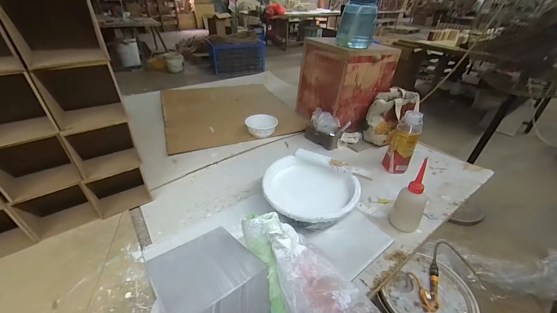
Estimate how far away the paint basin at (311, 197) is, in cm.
56.1
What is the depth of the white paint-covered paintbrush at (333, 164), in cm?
60.4
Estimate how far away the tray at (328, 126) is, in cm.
85.1
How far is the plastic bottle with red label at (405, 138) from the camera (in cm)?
70.7
